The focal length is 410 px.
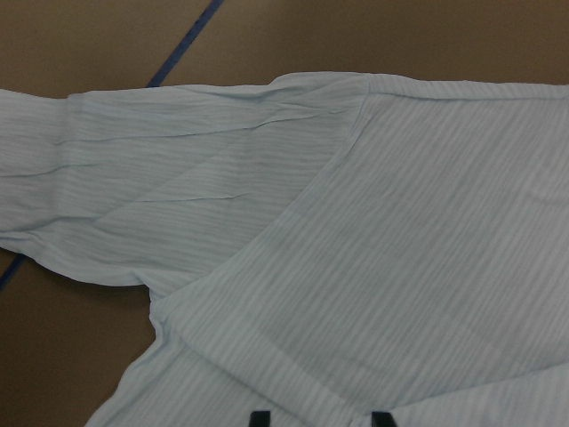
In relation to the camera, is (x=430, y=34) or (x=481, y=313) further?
(x=430, y=34)

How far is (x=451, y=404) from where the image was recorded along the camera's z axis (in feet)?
0.77

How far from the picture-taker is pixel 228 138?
31.1 cm

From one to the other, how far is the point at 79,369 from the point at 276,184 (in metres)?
0.18

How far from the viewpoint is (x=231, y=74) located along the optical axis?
32.9 centimetres

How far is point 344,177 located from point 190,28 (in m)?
0.19

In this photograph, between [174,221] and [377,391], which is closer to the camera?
[377,391]

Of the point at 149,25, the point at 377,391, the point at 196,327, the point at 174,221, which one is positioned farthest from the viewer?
the point at 149,25

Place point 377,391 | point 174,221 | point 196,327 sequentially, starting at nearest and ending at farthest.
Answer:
point 377,391 < point 196,327 < point 174,221

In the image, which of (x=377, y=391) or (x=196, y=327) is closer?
(x=377, y=391)

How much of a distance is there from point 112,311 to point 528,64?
34.2cm

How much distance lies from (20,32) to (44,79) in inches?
2.56

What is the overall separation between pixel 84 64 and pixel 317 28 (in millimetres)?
202

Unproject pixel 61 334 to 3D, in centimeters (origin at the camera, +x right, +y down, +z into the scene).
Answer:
(-15.4, 8.5, 28.3)

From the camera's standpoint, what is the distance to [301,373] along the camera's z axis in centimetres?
25.2

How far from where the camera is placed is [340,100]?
0.31 metres

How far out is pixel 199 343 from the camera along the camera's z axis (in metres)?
0.26

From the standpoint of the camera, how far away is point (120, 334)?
0.28 metres

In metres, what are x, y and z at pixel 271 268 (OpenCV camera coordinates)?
(-0.009, 0.038, 0.276)

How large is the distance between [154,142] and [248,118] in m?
0.08

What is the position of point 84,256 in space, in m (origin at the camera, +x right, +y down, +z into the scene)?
(-0.145, 0.032, 0.298)

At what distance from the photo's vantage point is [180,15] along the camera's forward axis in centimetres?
35.5

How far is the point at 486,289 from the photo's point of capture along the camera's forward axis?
0.826 ft
